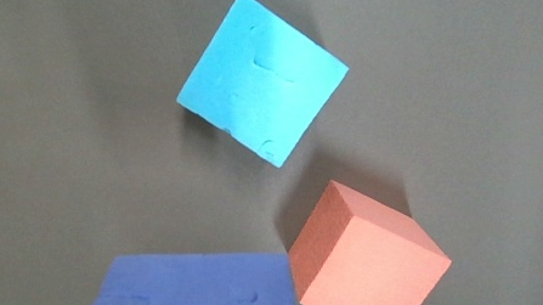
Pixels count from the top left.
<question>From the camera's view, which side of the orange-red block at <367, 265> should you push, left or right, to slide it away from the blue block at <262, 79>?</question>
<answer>left</answer>
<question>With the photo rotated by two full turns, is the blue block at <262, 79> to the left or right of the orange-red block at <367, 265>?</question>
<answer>left</answer>
